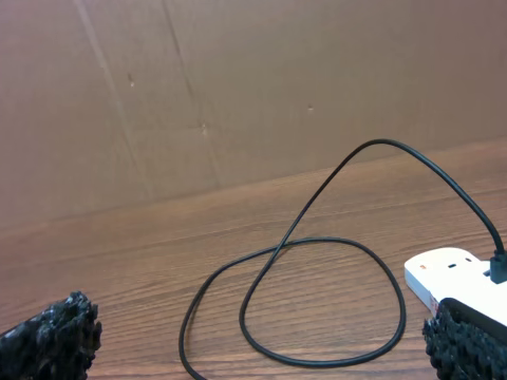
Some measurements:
<question>Is the gripper going to be short of the white elongated plastic power strip even after moving 40 centimetres in the direction it points? (Y/N)</question>
<answer>N</answer>
<question>Does the white elongated plastic power strip appear on the right-hand side relative to the gripper? (Y/N)</question>
<answer>Y</answer>
